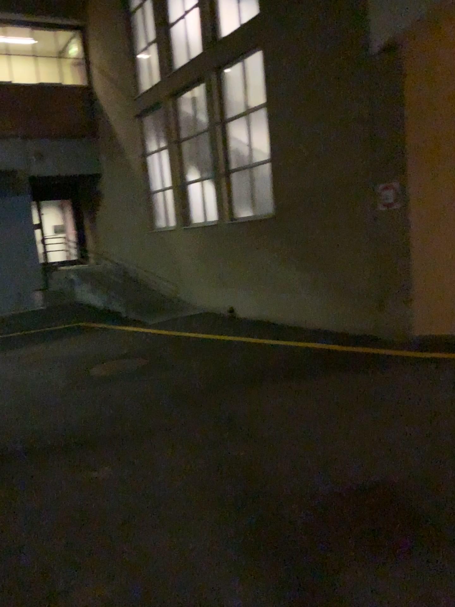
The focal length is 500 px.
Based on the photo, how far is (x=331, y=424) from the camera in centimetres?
393

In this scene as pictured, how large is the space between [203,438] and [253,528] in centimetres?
133

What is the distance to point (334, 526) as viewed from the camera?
8.53 ft

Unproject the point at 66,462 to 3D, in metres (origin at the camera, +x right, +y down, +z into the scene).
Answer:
(-1.20, 1.24, 3.77)

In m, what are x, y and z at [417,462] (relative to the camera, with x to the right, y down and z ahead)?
(1.22, 1.06, 3.21)

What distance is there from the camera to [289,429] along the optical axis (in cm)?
394

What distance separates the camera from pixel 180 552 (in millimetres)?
2490

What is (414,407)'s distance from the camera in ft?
13.4

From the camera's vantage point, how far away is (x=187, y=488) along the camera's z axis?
3145mm

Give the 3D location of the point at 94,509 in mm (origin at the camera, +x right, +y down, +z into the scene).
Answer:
(-791, 1279, 3010)

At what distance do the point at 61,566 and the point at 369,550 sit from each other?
151 centimetres

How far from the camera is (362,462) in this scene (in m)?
3.27

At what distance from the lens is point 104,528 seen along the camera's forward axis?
9.14 feet

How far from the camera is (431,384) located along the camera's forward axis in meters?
4.61
